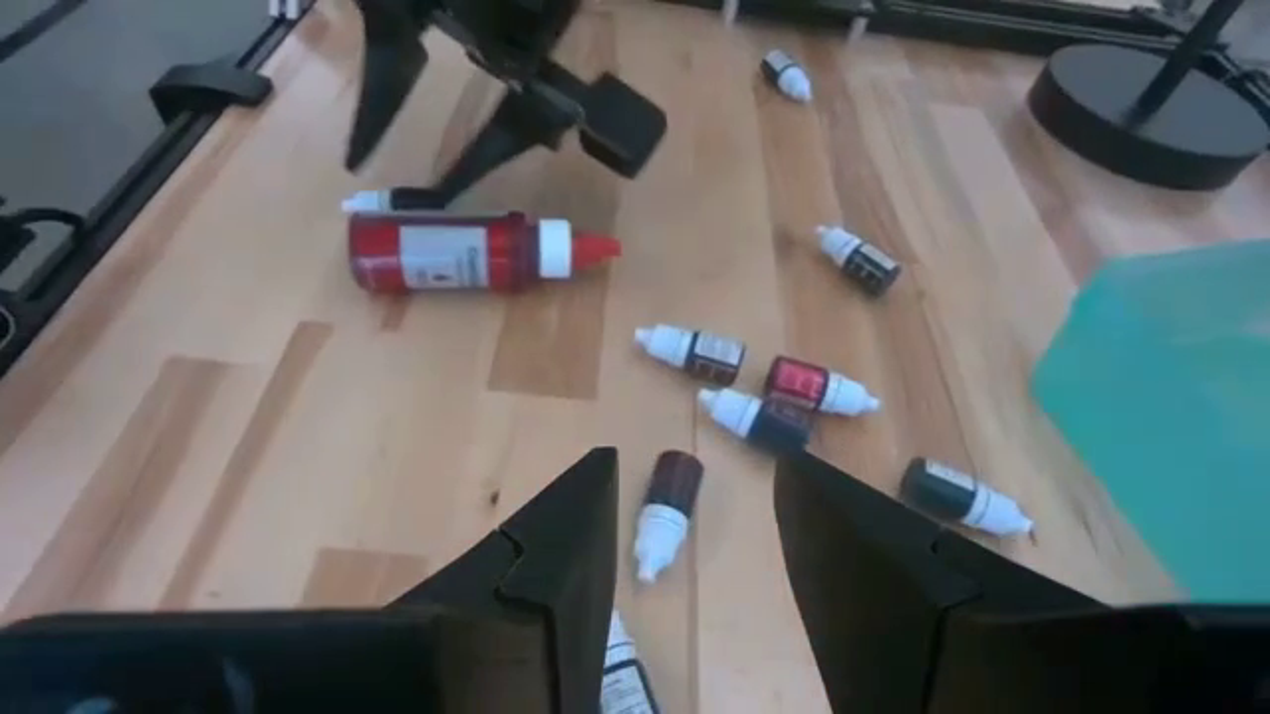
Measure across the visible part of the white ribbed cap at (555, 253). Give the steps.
True span ≈ 2.8 cm
Opposite edges: (554, 218), (557, 278)
Span in the image = √((557 − 554)² + (278 − 218)²) = 60 px
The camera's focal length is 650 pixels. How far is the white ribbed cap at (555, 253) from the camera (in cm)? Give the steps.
Depth = focal length × true span / span in the image = 650 × 2.8 / 60 = 30.3 cm
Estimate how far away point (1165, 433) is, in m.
0.24
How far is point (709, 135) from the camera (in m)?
0.41
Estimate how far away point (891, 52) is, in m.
0.52
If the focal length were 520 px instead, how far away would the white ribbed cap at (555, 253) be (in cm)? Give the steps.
Depth = focal length × true span / span in the image = 520 × 2.8 / 60 = 24.3 cm
